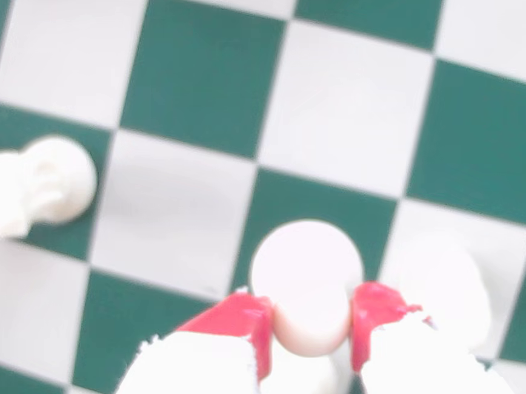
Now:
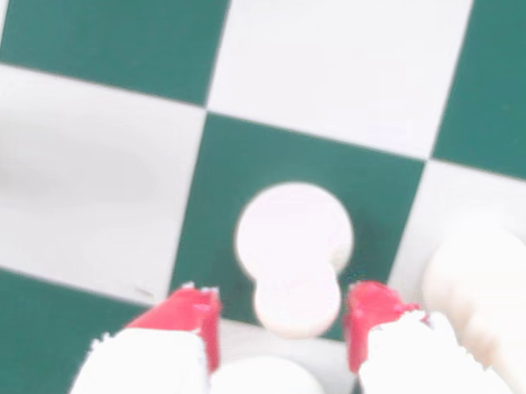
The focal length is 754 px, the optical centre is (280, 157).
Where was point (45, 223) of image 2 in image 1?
[144, 239]
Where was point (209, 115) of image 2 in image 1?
[259, 167]
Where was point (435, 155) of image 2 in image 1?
[406, 195]
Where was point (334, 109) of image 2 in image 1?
[338, 165]
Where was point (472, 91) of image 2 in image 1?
[429, 152]
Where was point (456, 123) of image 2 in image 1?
[419, 173]
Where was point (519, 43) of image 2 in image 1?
[460, 120]
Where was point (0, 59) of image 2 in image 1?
[121, 125]
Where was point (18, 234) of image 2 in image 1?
[124, 247]
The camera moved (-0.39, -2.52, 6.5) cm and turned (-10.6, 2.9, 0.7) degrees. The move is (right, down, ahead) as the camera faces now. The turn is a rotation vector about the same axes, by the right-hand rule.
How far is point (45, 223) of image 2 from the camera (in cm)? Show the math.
Match in image 1: (144, 239)
Lens distortion: too large to triangulate
Depth ≈ 12.7 cm
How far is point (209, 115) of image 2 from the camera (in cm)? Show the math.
Match in image 1: (259, 167)
Lens distortion: small
With the camera's turn undone = (259, 167) rotated by (10.6, -2.9, -0.7) degrees = (219, 27)
Shift in y = 27 − 115 = -88 px
Pixels from centre = 27 − 157 = -130 px
Depth = (focal length × move down − pixels from centre × move ahead) / shift = (754 × (-2.52) − (-130) × 6.5) / (-88) = (-1900.08 − (-845)) / (-88) = -1055.08 / (-88) = 12.0 cm
